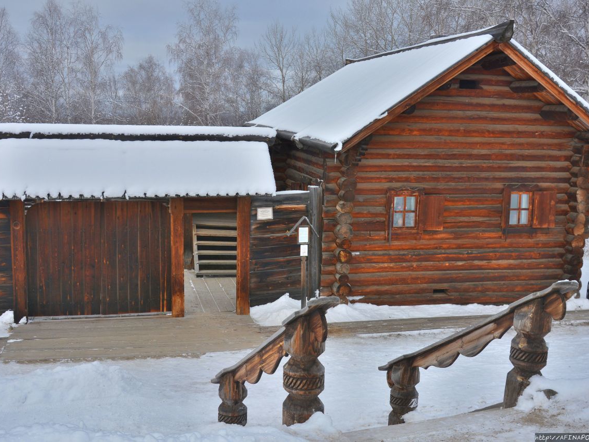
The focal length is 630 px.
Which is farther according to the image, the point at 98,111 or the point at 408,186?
the point at 98,111

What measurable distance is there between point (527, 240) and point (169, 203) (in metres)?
7.07

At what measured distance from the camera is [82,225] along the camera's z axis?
10.5m

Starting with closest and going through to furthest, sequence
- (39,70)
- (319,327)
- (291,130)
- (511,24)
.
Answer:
(319,327) < (511,24) < (291,130) < (39,70)

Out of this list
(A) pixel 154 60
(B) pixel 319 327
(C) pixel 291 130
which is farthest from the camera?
(A) pixel 154 60

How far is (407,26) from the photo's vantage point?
33.0 meters

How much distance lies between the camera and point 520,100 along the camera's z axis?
1203 centimetres

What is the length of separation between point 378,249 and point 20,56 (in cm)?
3322

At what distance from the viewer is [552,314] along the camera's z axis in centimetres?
479

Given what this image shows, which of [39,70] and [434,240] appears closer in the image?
[434,240]

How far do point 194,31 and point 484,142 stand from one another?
82.8 ft

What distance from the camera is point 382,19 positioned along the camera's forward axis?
34.1 m

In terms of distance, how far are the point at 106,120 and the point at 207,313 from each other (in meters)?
26.4

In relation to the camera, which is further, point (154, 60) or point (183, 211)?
point (154, 60)

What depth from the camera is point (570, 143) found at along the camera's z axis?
40.5 feet

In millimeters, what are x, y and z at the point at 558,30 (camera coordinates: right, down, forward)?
(9123, -6564, 21407)

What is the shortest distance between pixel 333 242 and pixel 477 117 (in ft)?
12.0

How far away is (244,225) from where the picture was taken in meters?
11.0

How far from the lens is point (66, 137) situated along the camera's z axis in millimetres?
10740

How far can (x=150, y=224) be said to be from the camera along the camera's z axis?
35.3 ft

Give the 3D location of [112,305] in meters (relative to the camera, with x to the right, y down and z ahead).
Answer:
(-3.13, 1.46, 10.83)

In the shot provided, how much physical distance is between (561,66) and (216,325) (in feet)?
60.0

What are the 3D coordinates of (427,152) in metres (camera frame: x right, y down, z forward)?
(2.49, -1.29, 11.71)
